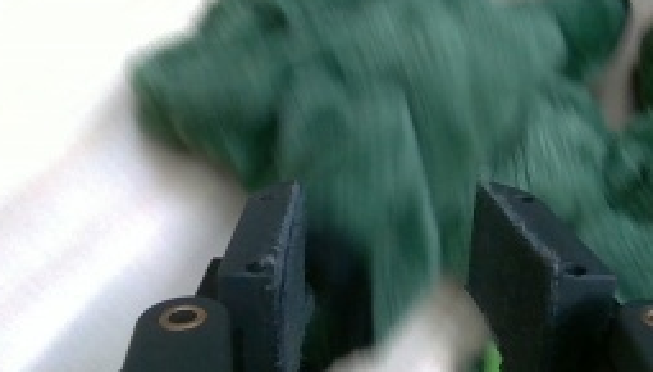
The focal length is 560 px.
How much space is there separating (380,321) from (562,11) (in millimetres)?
129

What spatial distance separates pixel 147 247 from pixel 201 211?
0.066 feet

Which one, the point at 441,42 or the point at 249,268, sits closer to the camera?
the point at 249,268

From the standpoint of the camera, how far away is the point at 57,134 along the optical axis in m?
0.183

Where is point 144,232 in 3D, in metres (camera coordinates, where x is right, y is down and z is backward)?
(-0.056, 0.014, -0.173)

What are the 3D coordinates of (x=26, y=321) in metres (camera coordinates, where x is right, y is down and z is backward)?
(-0.083, 0.038, -0.156)

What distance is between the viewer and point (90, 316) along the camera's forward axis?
159mm

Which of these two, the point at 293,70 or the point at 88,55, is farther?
the point at 88,55

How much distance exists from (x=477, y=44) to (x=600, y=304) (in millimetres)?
109

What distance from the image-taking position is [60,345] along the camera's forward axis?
6.09 inches

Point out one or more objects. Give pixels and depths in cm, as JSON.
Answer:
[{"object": "garment", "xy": [400, 78], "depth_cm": 15.5}]

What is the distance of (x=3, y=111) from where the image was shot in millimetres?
183

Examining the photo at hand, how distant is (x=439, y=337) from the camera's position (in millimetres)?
175

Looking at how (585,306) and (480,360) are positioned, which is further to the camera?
(480,360)

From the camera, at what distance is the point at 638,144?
184 mm

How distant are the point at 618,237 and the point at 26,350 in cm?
17.6

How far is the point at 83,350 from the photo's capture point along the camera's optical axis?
0.155m

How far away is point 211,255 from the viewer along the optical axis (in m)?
0.174
